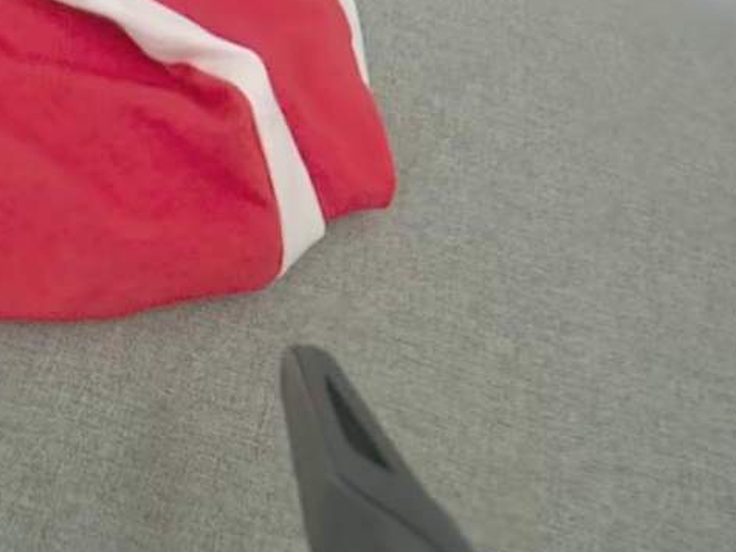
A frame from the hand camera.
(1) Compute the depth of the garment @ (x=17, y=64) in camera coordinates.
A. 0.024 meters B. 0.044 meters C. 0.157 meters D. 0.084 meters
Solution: C
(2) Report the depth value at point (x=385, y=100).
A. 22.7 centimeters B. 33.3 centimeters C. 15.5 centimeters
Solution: A
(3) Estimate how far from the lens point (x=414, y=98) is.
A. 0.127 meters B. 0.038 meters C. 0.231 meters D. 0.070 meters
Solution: C
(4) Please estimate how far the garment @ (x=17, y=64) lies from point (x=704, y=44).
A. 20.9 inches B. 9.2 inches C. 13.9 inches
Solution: B
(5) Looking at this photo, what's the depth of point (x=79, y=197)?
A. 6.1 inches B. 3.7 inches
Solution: A
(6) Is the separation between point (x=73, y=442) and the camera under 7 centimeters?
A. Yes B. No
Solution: B
